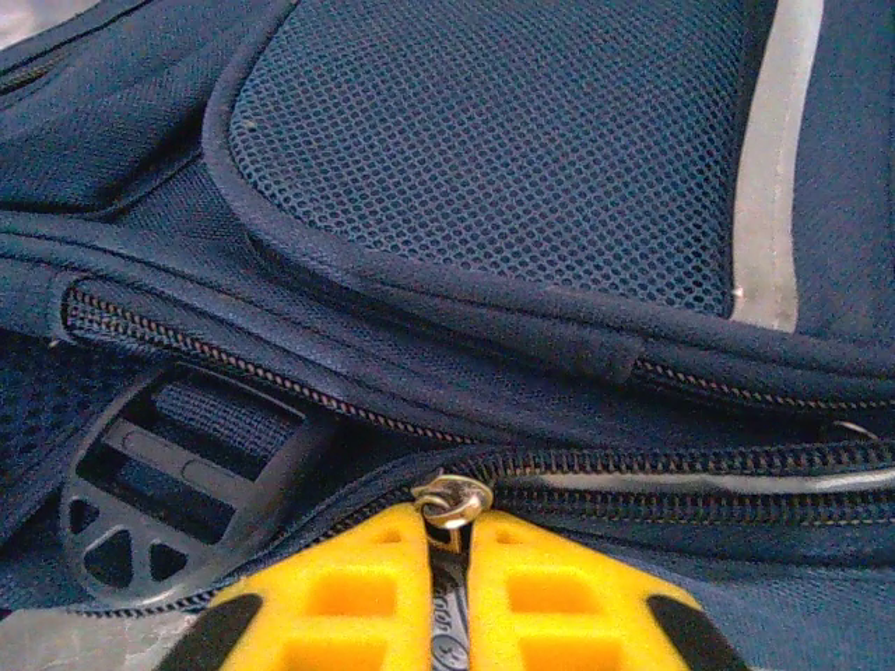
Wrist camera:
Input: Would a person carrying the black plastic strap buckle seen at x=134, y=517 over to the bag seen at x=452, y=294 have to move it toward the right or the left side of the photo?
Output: right
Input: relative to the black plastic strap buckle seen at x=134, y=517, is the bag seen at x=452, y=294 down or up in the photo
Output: up
